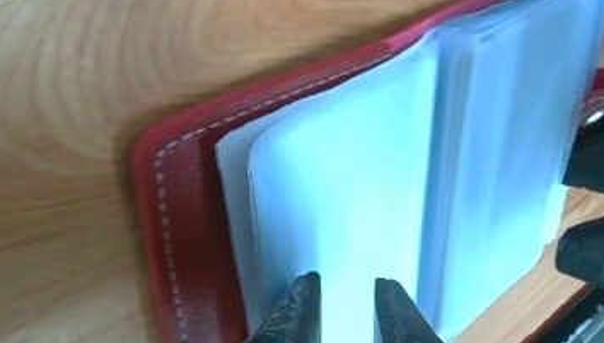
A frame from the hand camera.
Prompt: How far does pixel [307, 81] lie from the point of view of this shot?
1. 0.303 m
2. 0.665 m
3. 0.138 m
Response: 3.

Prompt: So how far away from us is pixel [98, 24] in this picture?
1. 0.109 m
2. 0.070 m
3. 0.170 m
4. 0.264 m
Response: 1.

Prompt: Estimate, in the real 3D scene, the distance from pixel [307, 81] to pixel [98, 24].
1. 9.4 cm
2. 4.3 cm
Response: 2.

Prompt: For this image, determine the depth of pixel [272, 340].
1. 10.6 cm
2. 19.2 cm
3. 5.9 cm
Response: 1.

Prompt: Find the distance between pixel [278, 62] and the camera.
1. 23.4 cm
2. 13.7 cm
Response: 2.

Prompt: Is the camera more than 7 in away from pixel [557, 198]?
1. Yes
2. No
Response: 1.

